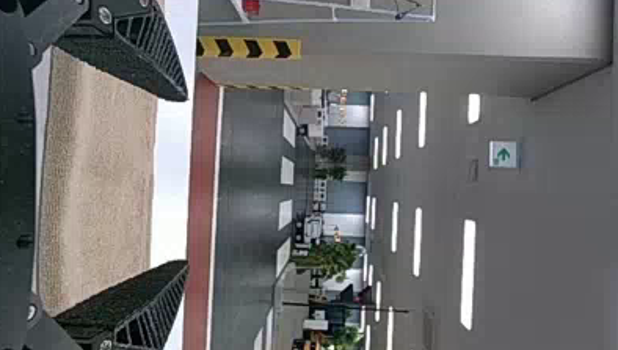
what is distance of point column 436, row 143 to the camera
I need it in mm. 5548mm
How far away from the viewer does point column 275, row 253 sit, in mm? 6446mm
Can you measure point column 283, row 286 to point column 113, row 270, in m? 6.963m
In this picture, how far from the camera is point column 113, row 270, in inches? 15.0in
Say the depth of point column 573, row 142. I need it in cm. 230.3cm
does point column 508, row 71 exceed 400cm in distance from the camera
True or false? false
